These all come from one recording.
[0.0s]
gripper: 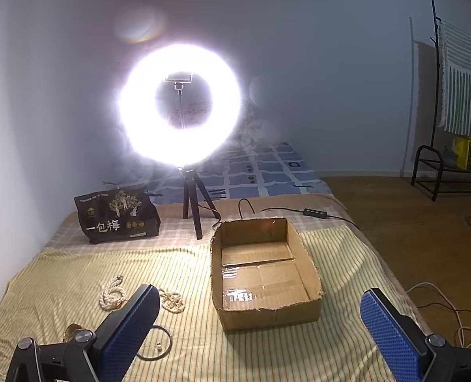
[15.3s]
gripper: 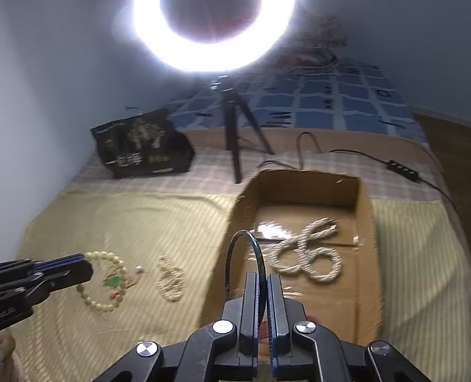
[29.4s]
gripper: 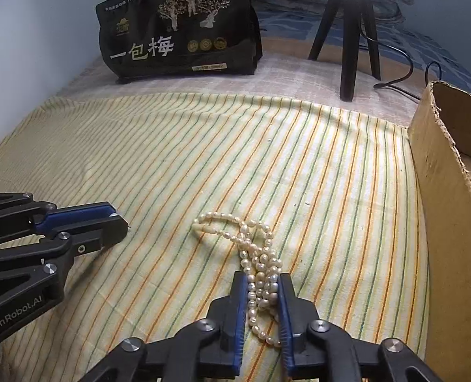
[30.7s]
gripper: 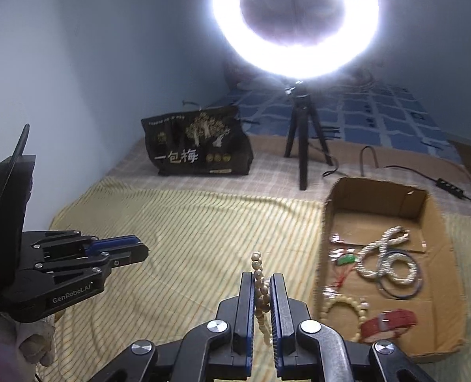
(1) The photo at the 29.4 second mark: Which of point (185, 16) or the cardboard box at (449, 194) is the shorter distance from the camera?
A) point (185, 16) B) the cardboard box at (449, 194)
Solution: B
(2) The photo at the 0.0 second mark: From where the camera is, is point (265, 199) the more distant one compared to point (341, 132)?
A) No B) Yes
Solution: A
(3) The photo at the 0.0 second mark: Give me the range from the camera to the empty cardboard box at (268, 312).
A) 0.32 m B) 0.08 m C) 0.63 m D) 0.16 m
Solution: A
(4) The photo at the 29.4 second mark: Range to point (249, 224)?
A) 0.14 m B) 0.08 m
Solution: A
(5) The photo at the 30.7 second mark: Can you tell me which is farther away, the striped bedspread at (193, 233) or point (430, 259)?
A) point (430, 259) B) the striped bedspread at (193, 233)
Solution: B
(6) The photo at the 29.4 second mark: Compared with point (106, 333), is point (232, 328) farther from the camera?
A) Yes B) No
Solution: B
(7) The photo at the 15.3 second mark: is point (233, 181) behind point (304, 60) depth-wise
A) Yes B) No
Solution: B
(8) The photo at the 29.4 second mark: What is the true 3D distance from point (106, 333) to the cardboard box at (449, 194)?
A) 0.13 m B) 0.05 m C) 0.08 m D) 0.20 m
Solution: D
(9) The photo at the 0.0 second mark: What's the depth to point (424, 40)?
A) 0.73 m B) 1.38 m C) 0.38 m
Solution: B
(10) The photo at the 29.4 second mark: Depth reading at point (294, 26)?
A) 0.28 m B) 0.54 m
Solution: B
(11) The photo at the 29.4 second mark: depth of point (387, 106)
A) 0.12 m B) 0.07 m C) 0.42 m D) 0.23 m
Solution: D
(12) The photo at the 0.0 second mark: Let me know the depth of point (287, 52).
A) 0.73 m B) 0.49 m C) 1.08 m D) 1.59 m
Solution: D
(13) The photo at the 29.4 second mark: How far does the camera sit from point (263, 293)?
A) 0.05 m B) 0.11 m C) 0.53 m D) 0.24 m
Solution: B
